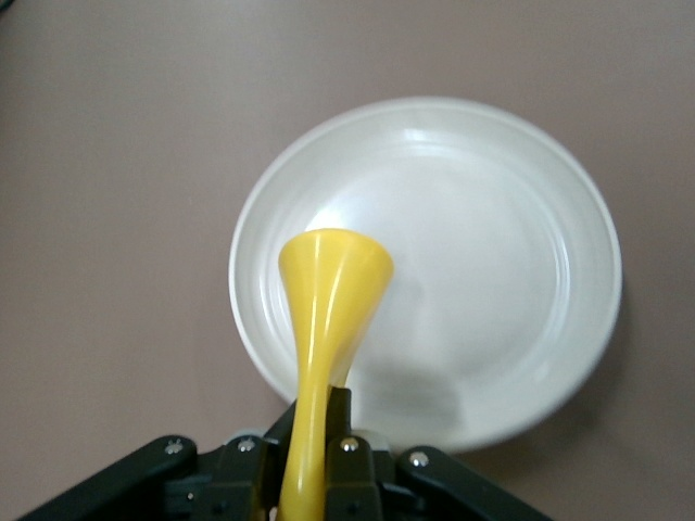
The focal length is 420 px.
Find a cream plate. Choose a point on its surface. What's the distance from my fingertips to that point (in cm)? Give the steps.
Where the fingertips would meet: pixel (322, 415), depth ~ 16.4 cm
Cream plate: pixel (493, 322), depth ~ 21.3 cm
Forward = object depth - fingertip depth = 21.3 - 16.4 = 4.9 cm
Right of the fingertips ~ 8.4 cm
Down from the fingertips ~ -2.9 cm
Total distance = sqrt(forward**2 + right**2 + down**2) = sqrt(4.9**2 + 8.4**2 + (-2.9)**2) = 10.1 cm
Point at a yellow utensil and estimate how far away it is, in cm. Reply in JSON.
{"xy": [337, 271], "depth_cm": 14.5}
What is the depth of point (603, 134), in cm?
25.6
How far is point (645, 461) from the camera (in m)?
0.184
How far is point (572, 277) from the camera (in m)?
0.209
